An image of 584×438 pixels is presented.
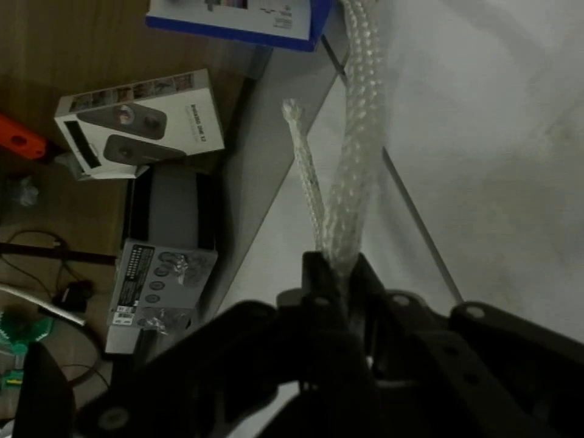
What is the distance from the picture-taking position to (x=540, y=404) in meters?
0.111

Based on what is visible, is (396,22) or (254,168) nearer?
(396,22)

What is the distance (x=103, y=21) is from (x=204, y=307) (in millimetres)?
496

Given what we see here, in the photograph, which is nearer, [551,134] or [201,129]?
[551,134]

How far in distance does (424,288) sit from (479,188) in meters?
0.073

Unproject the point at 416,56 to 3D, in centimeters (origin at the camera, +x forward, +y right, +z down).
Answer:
(34.6, 9.3, -12.2)

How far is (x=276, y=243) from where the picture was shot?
21.44 inches

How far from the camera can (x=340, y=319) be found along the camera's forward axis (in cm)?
12.1

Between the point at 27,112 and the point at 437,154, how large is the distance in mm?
636

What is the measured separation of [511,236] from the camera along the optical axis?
9.71 inches

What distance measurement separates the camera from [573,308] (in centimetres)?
21.2

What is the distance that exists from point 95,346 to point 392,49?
107.3 centimetres

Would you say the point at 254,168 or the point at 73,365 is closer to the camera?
the point at 254,168

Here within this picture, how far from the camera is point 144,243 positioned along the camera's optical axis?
2.050 ft

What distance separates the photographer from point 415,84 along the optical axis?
0.341 m

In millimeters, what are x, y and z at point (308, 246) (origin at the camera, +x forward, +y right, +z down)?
(464, 17, 29)

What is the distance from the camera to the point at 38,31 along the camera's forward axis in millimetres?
590
